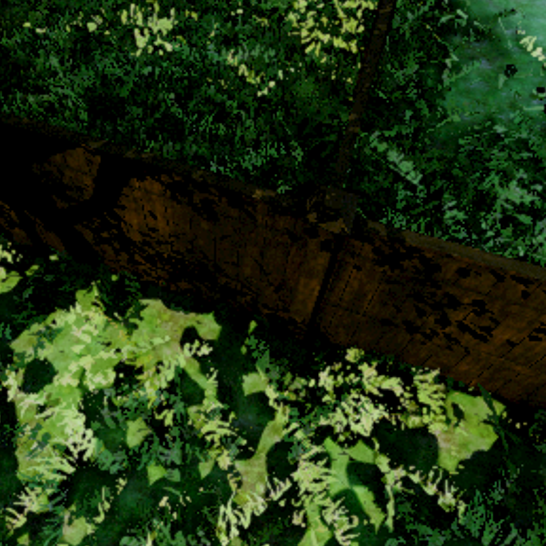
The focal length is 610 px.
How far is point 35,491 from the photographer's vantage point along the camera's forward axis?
5587mm

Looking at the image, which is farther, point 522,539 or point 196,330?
point 196,330

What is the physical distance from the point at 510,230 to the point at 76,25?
6219 millimetres

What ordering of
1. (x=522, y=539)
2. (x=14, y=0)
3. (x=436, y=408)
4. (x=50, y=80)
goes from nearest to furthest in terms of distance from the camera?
1. (x=522, y=539)
2. (x=436, y=408)
3. (x=50, y=80)
4. (x=14, y=0)

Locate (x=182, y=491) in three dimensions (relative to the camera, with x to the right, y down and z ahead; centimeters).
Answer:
(-81, 184, 584)

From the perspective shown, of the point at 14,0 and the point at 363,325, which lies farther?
the point at 14,0

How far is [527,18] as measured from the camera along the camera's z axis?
8.74m

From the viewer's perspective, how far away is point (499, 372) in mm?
5857

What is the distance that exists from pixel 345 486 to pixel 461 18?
259 inches

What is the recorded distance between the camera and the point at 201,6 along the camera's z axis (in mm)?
8313

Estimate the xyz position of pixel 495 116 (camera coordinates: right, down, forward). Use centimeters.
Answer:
(292, -210, 789)

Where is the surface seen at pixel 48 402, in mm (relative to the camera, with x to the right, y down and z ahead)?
(-2153, 1168, 6050)

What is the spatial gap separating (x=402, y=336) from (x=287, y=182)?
230 centimetres

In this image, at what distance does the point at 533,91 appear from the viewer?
7.93 meters

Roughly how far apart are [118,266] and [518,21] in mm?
6834

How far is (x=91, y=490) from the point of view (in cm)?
580

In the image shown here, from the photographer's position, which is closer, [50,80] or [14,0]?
[50,80]

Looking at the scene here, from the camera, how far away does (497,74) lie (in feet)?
26.9

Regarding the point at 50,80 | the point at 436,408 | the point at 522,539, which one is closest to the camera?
the point at 522,539

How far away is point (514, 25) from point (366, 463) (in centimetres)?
654

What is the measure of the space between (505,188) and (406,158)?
1176 mm

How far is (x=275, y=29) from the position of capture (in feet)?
26.1

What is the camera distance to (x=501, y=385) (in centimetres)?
611
